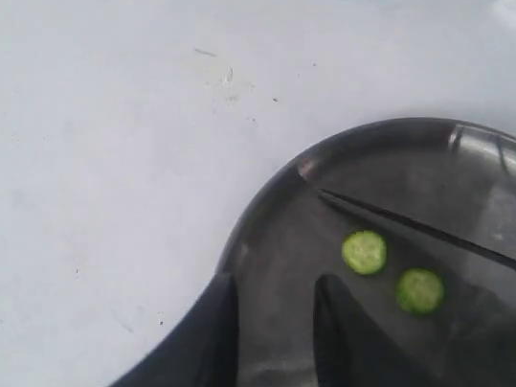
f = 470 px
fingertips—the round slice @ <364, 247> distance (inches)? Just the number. 6
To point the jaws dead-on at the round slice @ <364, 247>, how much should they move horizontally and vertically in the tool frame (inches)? 2 right, then 2 down
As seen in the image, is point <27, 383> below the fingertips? yes
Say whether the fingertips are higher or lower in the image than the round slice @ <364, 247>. lower
